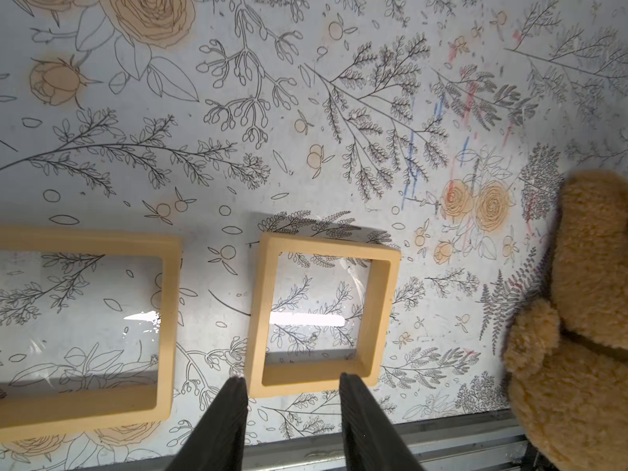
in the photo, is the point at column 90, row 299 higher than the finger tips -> Yes.
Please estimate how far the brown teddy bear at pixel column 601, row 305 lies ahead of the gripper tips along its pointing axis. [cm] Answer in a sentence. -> The along-axis distance from the fingertips to the brown teddy bear at pixel column 601, row 305 works out to 9.9 cm.
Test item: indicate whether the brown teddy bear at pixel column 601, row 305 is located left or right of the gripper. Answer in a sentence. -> To center on the brown teddy bear at pixel column 601, row 305, the arm must translate right.
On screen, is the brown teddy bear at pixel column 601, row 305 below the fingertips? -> No.
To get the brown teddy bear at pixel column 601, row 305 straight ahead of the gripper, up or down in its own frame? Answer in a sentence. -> To aim directly at the brown teddy bear at pixel column 601, row 305, the end effector must shift, in its own frame, down.
